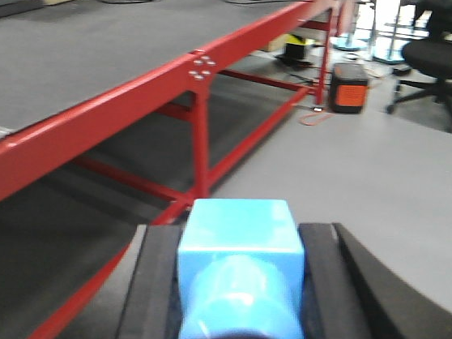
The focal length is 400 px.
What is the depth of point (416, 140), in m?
2.35
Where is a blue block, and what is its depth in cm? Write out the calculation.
Pixel: (238, 236)
Opposite edges: (177, 275), (303, 275)
Apparent span = 303 − 177 = 126 px
Actual span ≈ 3.1 cm
Depth = focal length × actual span / apparent span = 400 × 3.1 / 126 = 9.8 cm
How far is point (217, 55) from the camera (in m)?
1.40
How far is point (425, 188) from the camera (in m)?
1.95
